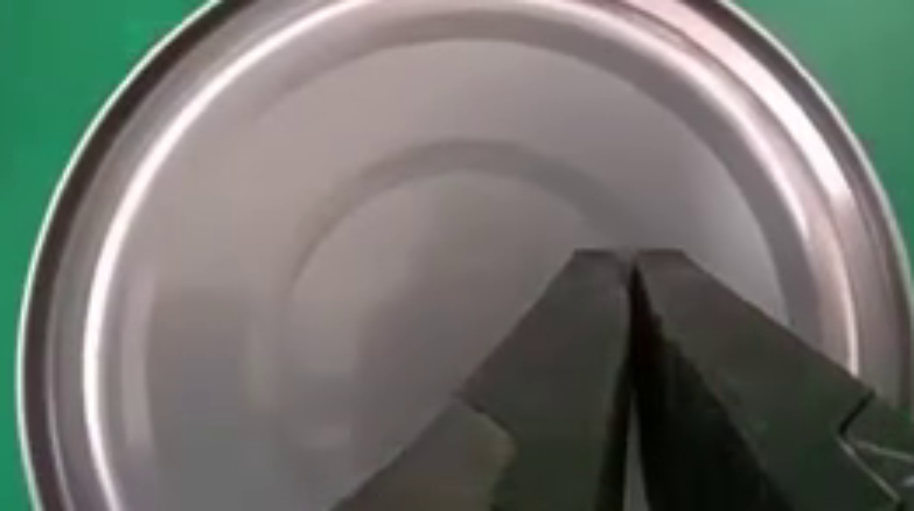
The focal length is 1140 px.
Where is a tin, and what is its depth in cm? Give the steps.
Location: (467, 96)
Edge pixels: (30, 293), (844, 128)
Size in pixels = √((844 - 30)² + (293 - 128)²) = 831 px
Physical size ≈ 9.6 cm
Depth = focal length · physical size / size in pixels = 1140 · 9.6 / 831 = 13.2 cm
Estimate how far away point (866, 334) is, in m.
0.127
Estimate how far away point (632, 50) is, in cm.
13.0
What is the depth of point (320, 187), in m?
0.131
